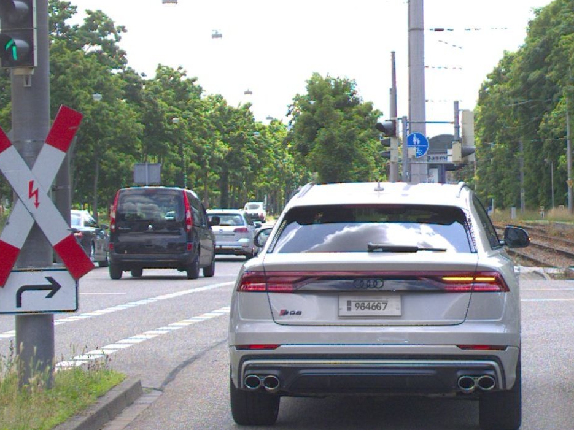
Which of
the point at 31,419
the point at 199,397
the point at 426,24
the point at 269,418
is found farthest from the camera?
the point at 426,24

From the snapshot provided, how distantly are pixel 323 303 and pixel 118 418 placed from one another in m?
2.05

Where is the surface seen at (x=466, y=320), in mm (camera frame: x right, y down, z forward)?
(1143, 669, 13378)

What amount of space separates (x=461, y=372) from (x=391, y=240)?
3.07 feet

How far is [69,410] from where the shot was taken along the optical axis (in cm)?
1428

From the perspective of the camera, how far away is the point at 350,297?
13.4 m

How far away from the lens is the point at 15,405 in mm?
14474

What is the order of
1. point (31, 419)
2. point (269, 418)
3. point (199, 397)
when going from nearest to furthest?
point (31, 419)
point (269, 418)
point (199, 397)

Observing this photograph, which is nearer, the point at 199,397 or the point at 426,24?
the point at 199,397

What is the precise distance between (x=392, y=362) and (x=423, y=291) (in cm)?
49

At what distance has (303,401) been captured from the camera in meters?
14.0

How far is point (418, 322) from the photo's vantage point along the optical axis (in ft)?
43.3

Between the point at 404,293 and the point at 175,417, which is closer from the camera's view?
the point at 404,293

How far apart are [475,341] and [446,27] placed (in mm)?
37346

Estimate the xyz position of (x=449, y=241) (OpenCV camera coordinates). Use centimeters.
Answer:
(104, 17, 1339)

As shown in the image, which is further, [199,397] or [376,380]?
[199,397]

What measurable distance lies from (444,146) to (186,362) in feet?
101

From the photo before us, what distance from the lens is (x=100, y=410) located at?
14574mm

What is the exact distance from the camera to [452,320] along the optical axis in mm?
13348

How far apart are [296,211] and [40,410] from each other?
2.20 meters

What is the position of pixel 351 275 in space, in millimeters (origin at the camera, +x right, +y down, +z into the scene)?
(410, 385, 13407)

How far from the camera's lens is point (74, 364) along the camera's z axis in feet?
64.5

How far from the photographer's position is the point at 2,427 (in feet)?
42.0
